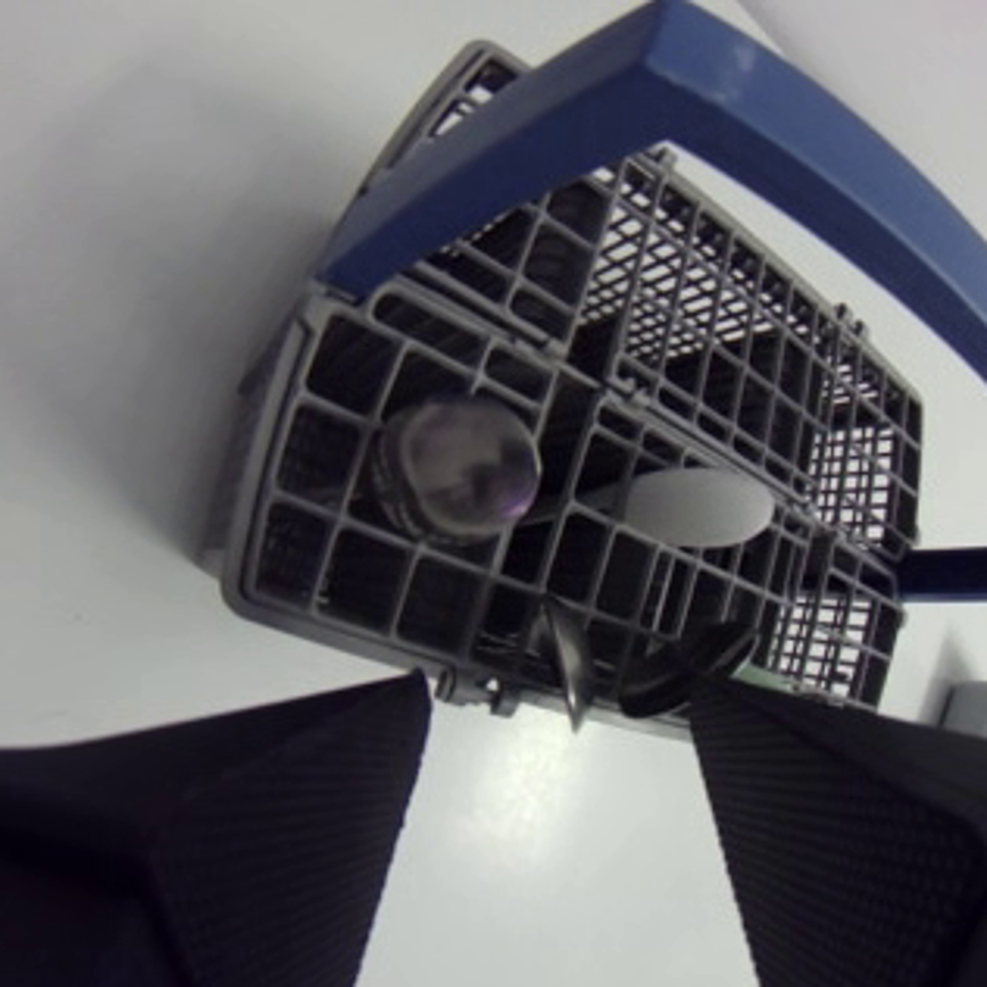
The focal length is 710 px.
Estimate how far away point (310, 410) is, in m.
0.128
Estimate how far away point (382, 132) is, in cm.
26.0
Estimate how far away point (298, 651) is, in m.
0.238
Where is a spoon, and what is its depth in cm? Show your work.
Location: (698, 507)
Edge pixels: (588, 509), (773, 509)
Size in the image = 773 - 588 = 185 px
Physical size: about 4.3 cm
Depth = focal length * physical size / size in the image = 710 * 4.3 / 185 = 16.5 cm
